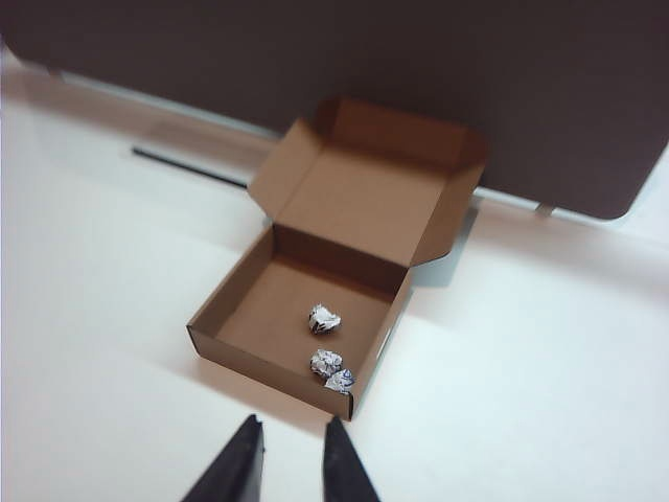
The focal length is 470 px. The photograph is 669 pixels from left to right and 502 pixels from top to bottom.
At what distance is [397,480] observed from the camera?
48.2cm

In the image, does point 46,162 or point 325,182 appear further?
point 46,162

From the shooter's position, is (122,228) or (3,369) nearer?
(3,369)

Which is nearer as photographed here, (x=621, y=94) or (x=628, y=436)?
(x=628, y=436)

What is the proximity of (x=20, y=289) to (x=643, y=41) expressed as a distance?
82.6 cm

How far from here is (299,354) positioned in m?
0.576

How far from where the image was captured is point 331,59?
2.293ft

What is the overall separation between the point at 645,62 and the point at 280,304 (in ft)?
1.694

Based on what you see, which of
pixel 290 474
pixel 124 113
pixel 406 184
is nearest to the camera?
pixel 290 474

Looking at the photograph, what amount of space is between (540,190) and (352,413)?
43.5 cm

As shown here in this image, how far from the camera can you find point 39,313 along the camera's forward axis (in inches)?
24.43

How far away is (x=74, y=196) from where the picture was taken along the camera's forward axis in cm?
77.4

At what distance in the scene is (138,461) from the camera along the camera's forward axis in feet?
1.623

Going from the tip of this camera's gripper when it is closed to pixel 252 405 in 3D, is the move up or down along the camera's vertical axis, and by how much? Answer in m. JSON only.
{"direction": "down", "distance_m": 0.138}

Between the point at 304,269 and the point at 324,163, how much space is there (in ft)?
0.539

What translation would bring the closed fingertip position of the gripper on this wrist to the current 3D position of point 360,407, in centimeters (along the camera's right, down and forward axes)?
(3.1, 13.9, 43.7)

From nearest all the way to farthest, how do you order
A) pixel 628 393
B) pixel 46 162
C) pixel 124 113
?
pixel 628 393 < pixel 46 162 < pixel 124 113

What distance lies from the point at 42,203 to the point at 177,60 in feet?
1.071

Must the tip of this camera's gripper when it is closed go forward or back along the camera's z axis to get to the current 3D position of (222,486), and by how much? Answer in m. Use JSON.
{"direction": "back", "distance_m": 0.019}

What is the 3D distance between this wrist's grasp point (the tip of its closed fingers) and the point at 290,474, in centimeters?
43.7

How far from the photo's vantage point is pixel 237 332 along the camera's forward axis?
0.598m

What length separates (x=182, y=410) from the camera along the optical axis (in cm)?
53.1

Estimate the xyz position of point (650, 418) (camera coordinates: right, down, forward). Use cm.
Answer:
(34.1, 18.6, 52.3)

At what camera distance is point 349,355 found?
0.575 metres

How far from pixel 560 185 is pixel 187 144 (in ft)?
2.067

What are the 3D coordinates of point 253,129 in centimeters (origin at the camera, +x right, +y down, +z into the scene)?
(-16.4, -22.7, 89.8)

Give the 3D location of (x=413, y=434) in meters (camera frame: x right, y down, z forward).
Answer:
(0.078, 0.199, 0.512)
